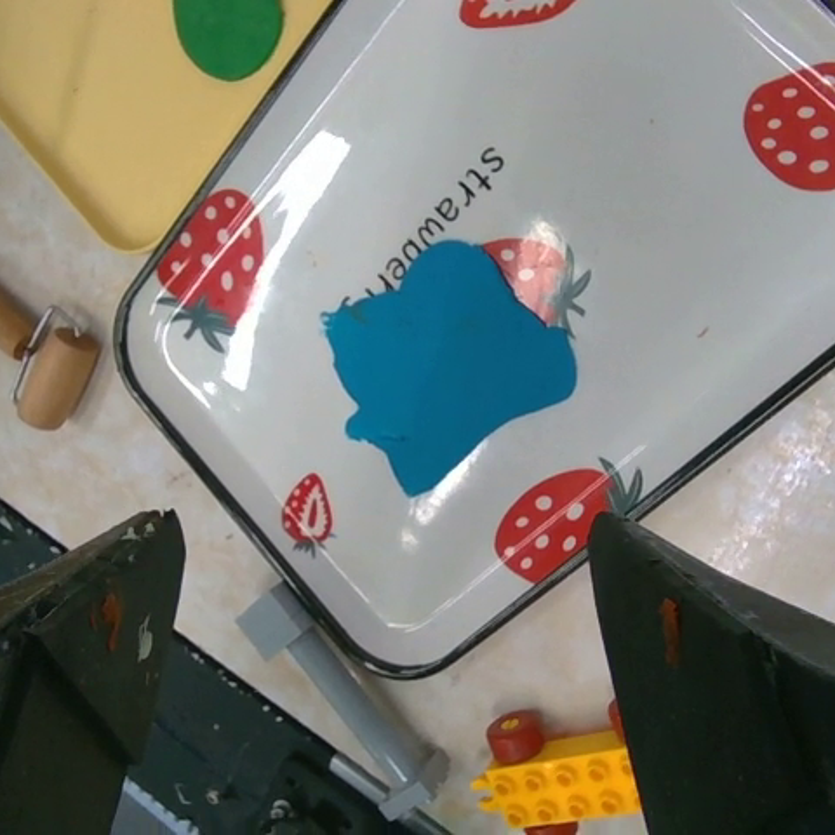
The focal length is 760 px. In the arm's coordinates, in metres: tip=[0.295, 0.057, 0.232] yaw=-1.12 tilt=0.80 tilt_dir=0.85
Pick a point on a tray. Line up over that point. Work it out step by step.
Tray: at (505, 279)
Spot straight below the gripper: (561, 404)
Error right in the image ≈ -0.028 m
Error up in the image ≈ 0.057 m
Image right, in the arm's axes = (cos(yaw), sin(yaw)) = (cos(-1.12), sin(-1.12)) = (0.436, -0.900)
Image up, in the arm's axes = (-sin(yaw), cos(yaw)) = (0.900, 0.436)
Move = error right × image right + error up × image up = -0.028 × (0.436, -0.900) + 0.057 × (0.900, 0.436) = (0.039, 0.050) m
New position = tip + move = (0.295, 0.057) + (0.039, 0.050) = (0.334, 0.107) m
Length of the move = √(0.039² + 0.050²) = 0.063 m
Lined up to begin with (within 0.02 m)? 0.063 ≥ 0.02, so no
